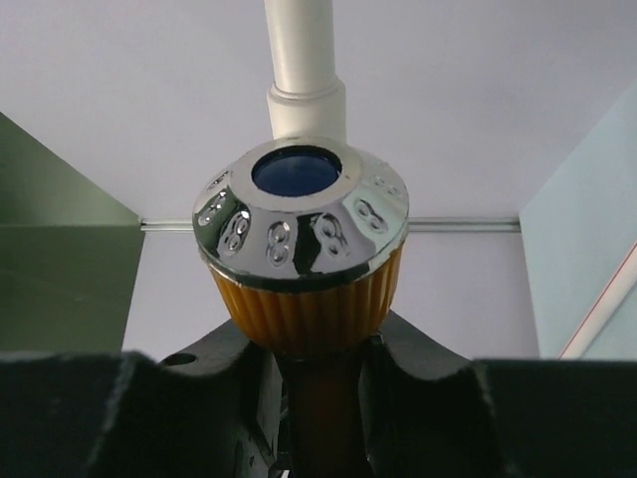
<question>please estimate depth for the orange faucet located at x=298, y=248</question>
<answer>Maybe 6.6 centimetres.</answer>
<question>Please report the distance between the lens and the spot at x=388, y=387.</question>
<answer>6.1 centimetres from the camera.</answer>
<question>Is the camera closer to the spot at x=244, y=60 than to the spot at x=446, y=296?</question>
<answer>yes</answer>
